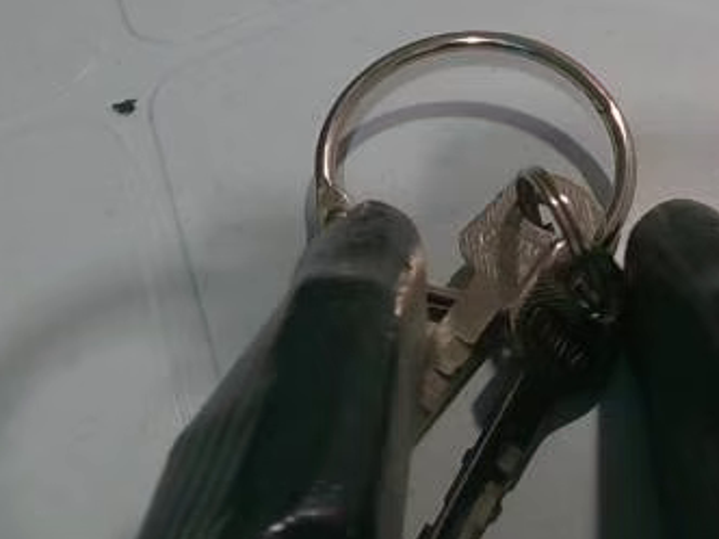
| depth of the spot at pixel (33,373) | 4.6 in |
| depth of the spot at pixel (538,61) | 5.4 in |
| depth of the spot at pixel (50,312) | 4.8 in |
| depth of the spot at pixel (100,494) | 4.2 in |
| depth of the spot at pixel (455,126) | 5.2 in |
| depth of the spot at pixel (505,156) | 5.0 in |
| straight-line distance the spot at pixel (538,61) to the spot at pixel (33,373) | 3.4 in |
